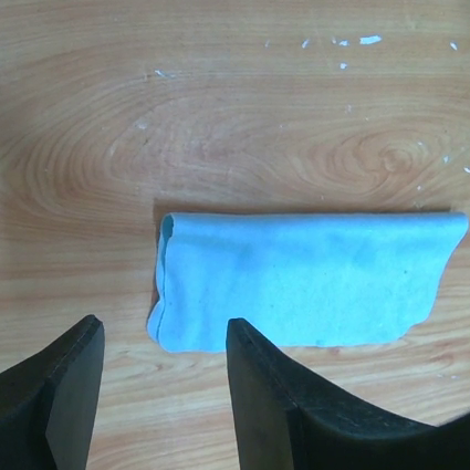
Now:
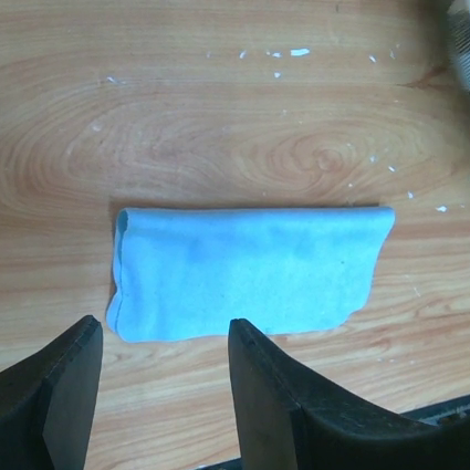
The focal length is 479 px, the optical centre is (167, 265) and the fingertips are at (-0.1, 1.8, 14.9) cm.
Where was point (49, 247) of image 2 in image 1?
[88, 252]
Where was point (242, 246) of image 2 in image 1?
[296, 253]
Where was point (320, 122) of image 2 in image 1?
[389, 118]
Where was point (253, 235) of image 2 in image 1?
[309, 242]
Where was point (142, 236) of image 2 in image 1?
[187, 242]
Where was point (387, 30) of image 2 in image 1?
out of view
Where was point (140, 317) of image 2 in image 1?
[183, 326]
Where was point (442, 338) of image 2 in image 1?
out of view
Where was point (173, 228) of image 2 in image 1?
[221, 234]
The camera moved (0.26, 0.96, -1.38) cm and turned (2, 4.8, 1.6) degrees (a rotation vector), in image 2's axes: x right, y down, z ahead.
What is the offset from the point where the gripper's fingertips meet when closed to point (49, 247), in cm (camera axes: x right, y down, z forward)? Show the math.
Match in image 1: (88, 252)
Lens distortion: small
Without the rotation = (88, 252) rotated by (-2, -4.8, -1.6) degrees = (46, 271)
Shift in y = 271 - 247 = 24 px
Pixels from centre = 271 - 265 = 6 px
Depth = (focal length × move down - pixels from centre × move ahead) / shift = (479 × 0.96 - 6 × (-1.38)) / 24 = (459.84 - (-8.28)) / 24 = 468.12 / 24 = 19.5 cm
Right of the camera = (x - centre x) × depth / focal length = (49 - 167) × 19.5 / 479 = -4.8 cm
Down from the camera = (y - centre y) × depth / focal length = (247 - 265) × 19.5 / 479 = -0.7 cm
From the fingertips = (right, down, depth) - fingertips = (-4.8, -0.7, 19.5) - (-0.1, 1.8, 14.9) = (-4.7, -2.5, 4.6) cm
If I closed now, would that point be between the fingertips? no
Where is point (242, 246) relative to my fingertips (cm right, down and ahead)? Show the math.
Match in image 1: (296, 253)
Lens distortion: small
Without the rotation = (296, 253) rotated by (-2, -4.8, -1.6) degrees = (254, 267)
Shift in y = 267 - 246 = 21 px
Pixels from centre = 267 - 265 = 2 px
Depth = (focal length × move down - pixels from centre × move ahead) / shift = (479 × 0.96 - 2 × (-1.38)) / 21 = (459.84 - (-2.76)) / 21 = 462.6 / 21 = 22.0 cm
Right of the camera = (x - centre x) × depth / focal length = (242 - 167) × 22.0 / 479 = 3.4 cm
Down from the camera = (y - centre y) × depth / focal length = (246 - 265) × 22.0 / 479 = -0.9 cm
From the fingertips = (right, down, depth) - fingertips = (3.4, -0.9, 22.0) - (-0.1, 1.8, 14.9) = (3.5, -2.7, 7.1) cm
If I closed now, would that point be between the fingertips? no
